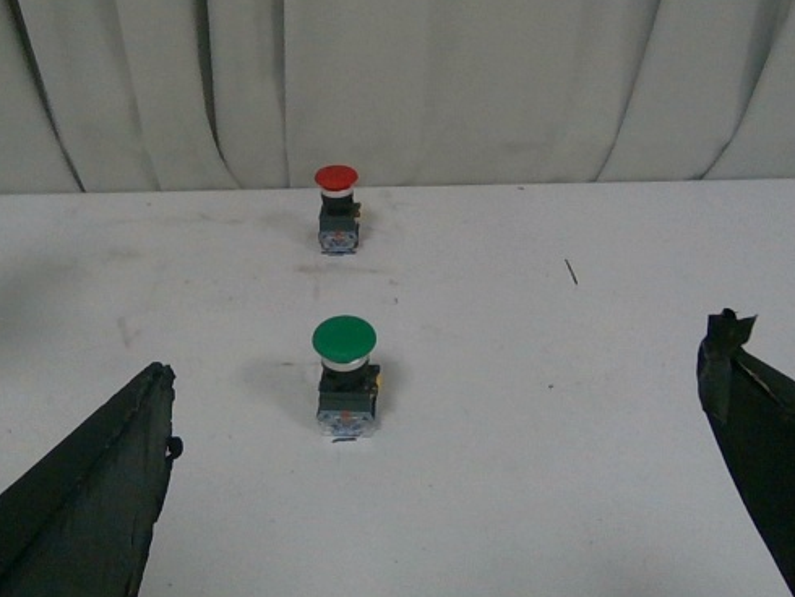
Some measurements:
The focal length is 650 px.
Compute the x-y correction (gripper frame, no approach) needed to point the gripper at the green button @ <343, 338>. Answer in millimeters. Left: 18 mm; down: 184 mm
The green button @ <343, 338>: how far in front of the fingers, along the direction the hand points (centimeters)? Roughly 22 cm
